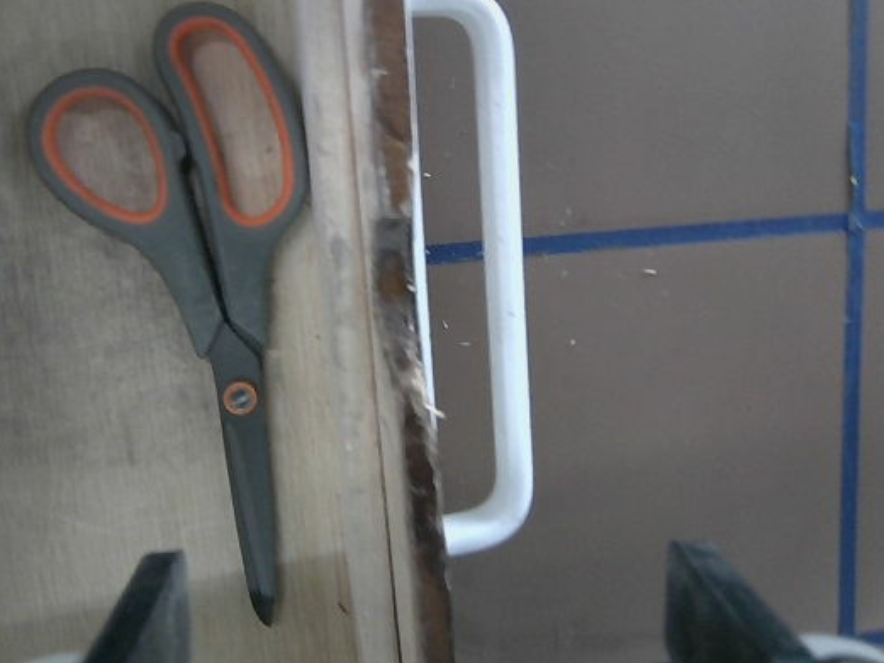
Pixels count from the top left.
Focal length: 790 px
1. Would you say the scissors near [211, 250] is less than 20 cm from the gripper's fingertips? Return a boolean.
true
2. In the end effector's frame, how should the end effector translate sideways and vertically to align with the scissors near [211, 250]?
5.9 cm to the left; 5.9 cm up
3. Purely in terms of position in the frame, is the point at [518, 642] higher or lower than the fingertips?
lower
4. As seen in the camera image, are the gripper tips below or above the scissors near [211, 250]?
below
